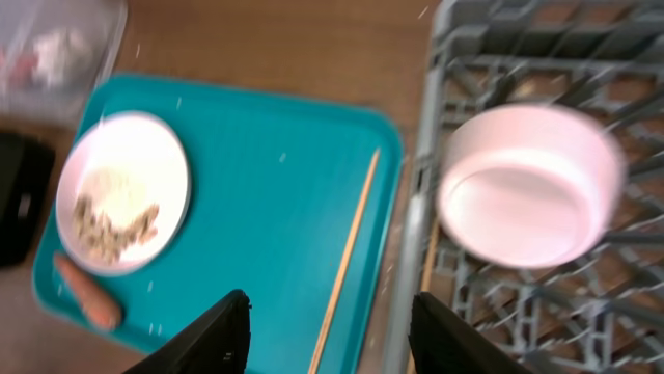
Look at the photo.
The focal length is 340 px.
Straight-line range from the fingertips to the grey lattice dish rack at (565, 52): 33.0 cm.
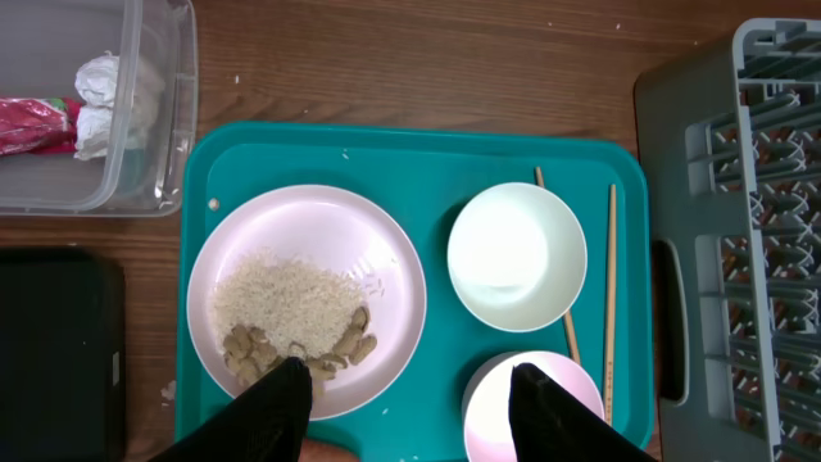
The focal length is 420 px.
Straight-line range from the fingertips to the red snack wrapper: 36.0 cm.
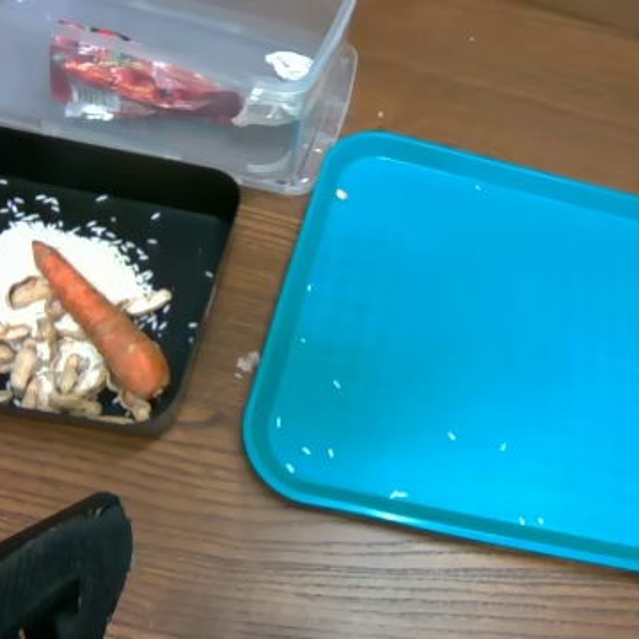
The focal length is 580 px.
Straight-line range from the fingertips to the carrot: 28.0 cm.
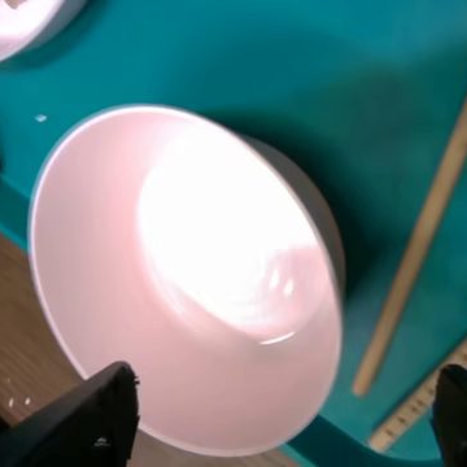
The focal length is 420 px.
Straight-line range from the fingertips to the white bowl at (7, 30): 19.9 cm.
